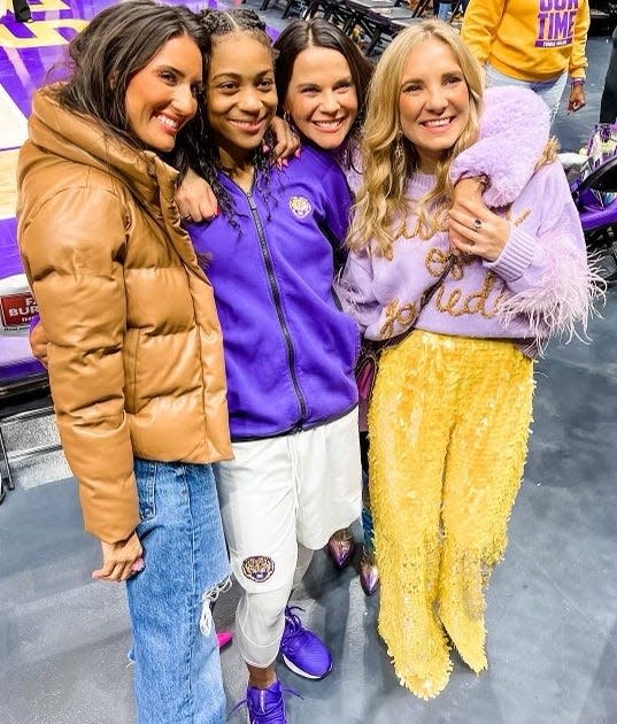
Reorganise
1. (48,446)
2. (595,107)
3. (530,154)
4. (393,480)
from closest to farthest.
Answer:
1. (530,154)
2. (393,480)
3. (48,446)
4. (595,107)

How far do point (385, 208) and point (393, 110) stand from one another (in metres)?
0.20

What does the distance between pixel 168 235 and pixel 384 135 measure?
0.54m

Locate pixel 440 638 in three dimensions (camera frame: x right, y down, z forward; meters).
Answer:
(0.37, 0.76, 2.07)

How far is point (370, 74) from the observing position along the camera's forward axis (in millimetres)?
1657

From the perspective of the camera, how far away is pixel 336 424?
5.47 ft

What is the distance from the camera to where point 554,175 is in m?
1.50

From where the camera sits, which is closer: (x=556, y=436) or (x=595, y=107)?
(x=556, y=436)

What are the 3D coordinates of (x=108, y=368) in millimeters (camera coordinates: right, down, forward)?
(-333, 11, 1243)

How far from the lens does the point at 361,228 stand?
1.60 m

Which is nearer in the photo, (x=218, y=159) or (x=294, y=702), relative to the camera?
(x=218, y=159)

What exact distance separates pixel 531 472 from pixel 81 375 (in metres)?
1.96

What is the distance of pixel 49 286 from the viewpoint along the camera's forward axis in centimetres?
120

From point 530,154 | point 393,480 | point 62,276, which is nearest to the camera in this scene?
point 62,276

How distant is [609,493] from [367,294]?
58.4 inches

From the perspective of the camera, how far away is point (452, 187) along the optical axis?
1.54 m

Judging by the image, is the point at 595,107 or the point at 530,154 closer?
the point at 530,154

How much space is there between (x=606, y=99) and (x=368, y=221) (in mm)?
3856

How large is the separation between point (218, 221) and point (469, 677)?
1448 mm

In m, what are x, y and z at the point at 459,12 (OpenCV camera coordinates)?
(1.39, -3.23, 6.89)

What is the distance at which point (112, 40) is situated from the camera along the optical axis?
122 cm

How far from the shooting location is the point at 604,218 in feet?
10.7

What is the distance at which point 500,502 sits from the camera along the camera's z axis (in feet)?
6.06
